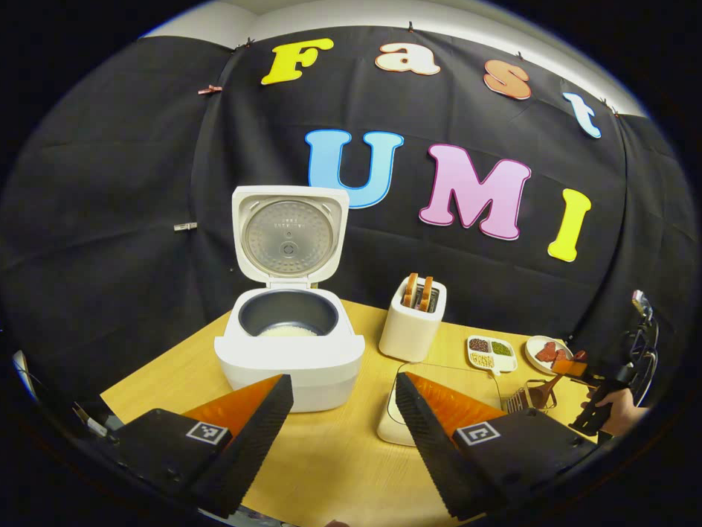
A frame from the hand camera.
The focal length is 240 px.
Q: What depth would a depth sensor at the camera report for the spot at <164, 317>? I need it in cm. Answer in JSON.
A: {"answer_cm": 75.1}
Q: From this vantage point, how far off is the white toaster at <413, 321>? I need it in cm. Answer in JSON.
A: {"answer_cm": 48.6}
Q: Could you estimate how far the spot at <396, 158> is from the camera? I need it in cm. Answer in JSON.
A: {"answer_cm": 68.6}
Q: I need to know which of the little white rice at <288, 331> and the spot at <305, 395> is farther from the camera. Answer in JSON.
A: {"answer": "little white rice at <288, 331>"}
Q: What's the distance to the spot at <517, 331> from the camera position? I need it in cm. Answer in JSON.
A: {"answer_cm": 72.2}
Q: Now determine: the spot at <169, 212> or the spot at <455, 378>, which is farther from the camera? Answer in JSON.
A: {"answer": "spot at <169, 212>"}
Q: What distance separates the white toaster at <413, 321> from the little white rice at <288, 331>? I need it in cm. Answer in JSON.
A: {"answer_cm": 30.1}
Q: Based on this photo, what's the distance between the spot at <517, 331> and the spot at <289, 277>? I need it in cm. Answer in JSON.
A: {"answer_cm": 85.1}
